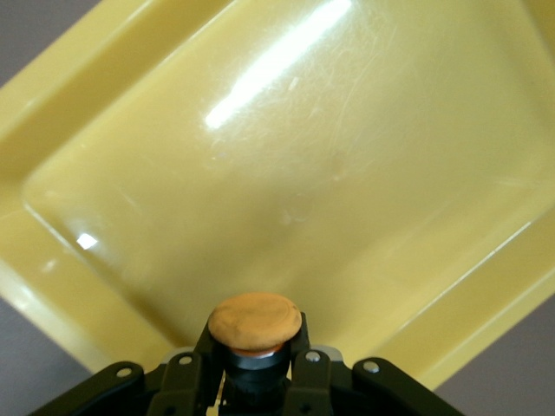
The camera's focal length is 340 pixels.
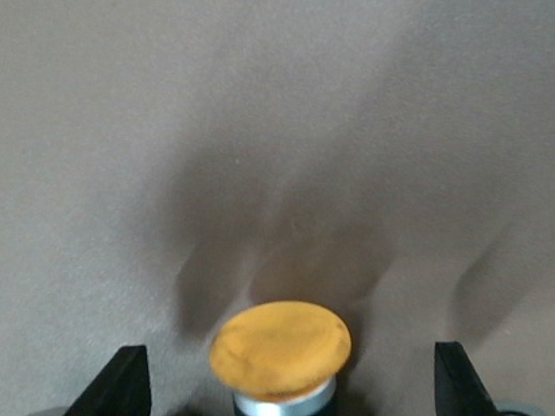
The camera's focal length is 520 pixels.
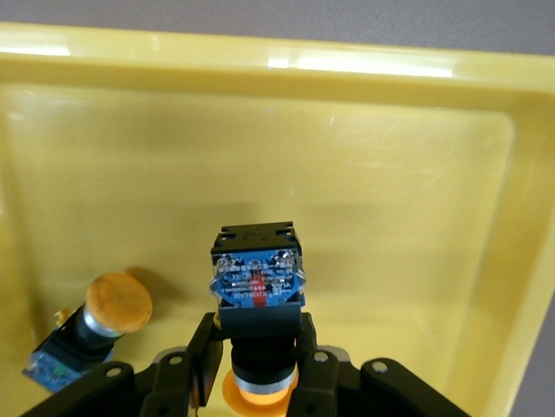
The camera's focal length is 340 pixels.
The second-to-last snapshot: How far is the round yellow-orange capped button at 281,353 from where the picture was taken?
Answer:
About 14.0 cm.
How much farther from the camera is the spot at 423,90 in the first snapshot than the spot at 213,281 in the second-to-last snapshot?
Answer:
2.7 cm.
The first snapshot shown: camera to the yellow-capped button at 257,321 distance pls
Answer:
About 13.1 cm.
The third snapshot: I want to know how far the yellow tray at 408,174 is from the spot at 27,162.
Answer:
About 21.2 cm.
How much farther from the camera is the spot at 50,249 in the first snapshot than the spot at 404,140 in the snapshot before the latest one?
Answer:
3.0 cm.
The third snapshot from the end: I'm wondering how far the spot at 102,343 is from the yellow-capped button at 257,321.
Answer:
About 9.6 cm.
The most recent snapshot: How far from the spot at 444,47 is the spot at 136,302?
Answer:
About 21.5 cm.
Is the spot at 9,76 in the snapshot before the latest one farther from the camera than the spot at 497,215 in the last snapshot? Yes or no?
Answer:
No.
